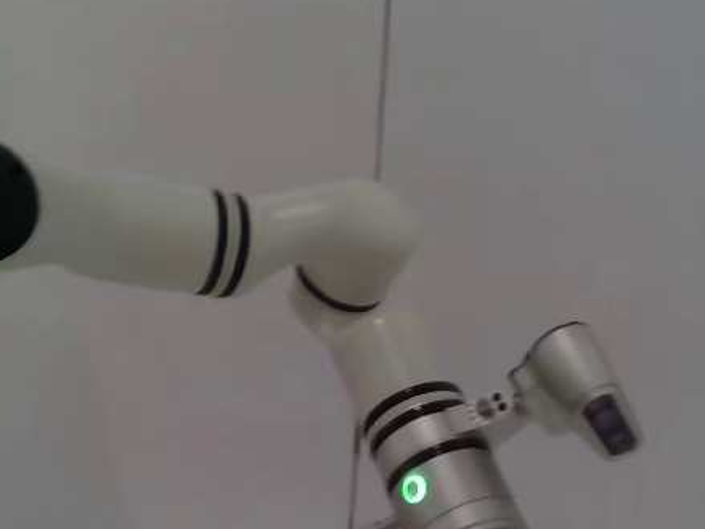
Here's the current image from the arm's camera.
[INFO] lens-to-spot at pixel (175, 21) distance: 80.6 cm
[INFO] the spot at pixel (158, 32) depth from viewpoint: 80.4 cm
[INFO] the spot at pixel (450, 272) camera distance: 82.3 cm
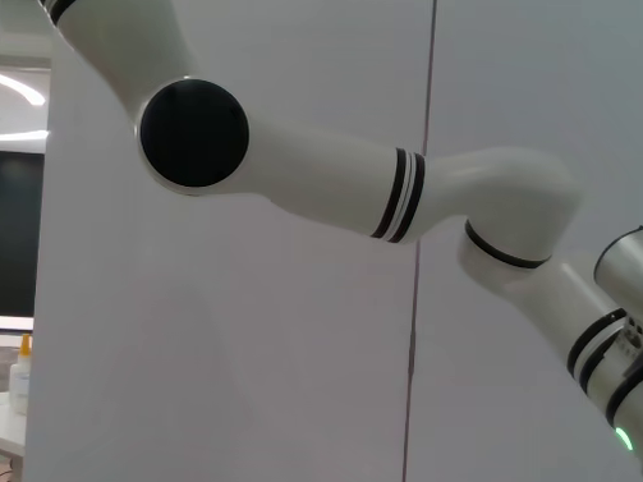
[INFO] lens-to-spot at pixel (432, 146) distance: 81.6 cm
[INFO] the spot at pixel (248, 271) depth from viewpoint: 80.1 cm
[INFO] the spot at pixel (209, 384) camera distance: 79.1 cm
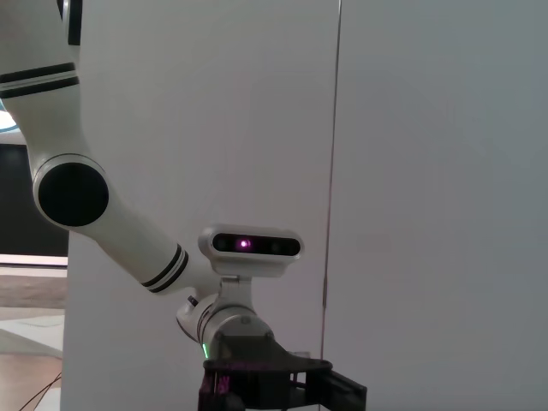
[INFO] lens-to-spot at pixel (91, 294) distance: 76.6 cm
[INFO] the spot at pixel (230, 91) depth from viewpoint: 79.5 cm
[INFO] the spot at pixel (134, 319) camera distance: 76.7 cm
